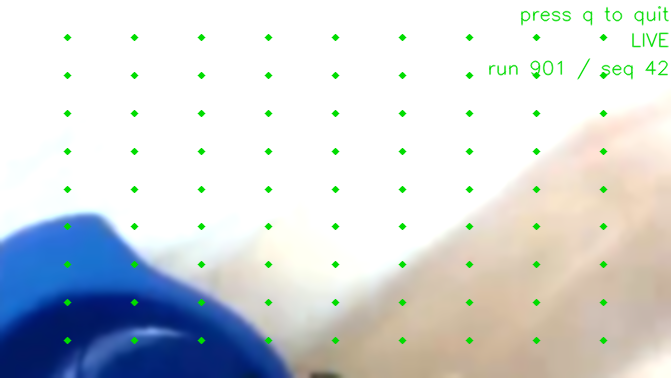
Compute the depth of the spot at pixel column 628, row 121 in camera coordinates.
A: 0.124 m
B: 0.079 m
A: 0.124 m
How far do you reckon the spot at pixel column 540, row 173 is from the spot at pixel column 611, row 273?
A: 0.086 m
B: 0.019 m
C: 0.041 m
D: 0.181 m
B: 0.019 m
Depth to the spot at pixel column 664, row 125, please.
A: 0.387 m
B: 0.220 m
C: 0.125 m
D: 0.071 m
C: 0.125 m
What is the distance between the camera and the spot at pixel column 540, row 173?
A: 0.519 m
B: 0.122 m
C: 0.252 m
B: 0.122 m
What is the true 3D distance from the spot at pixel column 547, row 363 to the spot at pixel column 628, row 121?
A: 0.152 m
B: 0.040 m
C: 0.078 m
B: 0.040 m
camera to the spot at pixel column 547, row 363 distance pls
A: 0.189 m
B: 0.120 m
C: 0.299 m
B: 0.120 m
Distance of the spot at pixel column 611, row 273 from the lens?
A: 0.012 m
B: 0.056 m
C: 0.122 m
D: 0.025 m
C: 0.122 m
